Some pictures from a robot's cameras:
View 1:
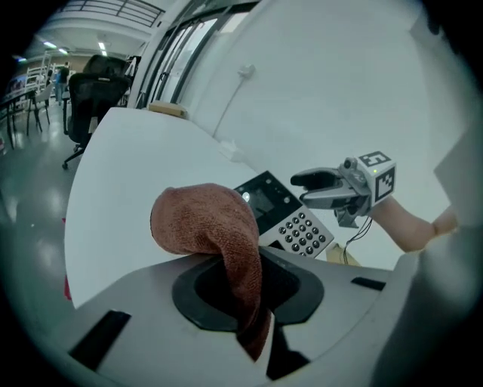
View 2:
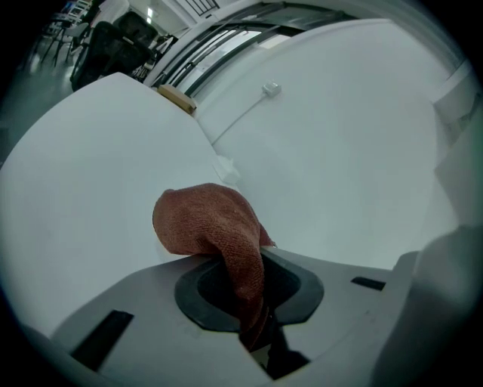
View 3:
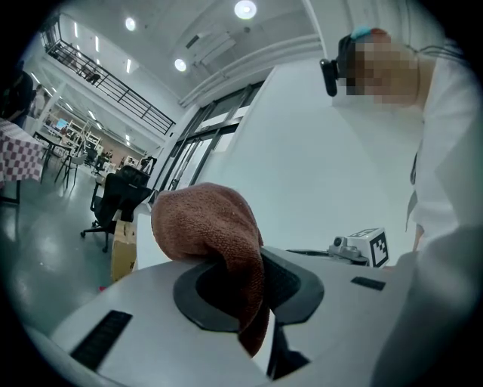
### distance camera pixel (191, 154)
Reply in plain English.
2.859m.

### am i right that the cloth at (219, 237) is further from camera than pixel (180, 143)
No.

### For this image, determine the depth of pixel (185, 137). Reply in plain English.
3.573m, roughly.

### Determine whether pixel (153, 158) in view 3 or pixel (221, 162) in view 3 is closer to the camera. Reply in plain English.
Pixel (221, 162) in view 3 is closer to the camera.

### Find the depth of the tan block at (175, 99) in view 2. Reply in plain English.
Looks like 0.596m.

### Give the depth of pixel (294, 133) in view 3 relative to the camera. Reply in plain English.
Around 1.024m.

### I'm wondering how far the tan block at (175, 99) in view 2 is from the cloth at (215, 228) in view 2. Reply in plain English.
About 0.954m, straight-line.

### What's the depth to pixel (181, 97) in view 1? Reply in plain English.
Roughly 1.342m from the viewpoint.

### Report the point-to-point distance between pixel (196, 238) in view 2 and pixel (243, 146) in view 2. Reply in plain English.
~0.603m

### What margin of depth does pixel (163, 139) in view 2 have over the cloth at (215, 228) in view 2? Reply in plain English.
Around 0.206m deeper.

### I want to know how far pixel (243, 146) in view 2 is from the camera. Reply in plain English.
Roughly 0.609m.

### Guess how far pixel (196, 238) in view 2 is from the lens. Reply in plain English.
I'd estimate 0.081m.

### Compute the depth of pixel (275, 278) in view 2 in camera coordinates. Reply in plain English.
0.072m or so.

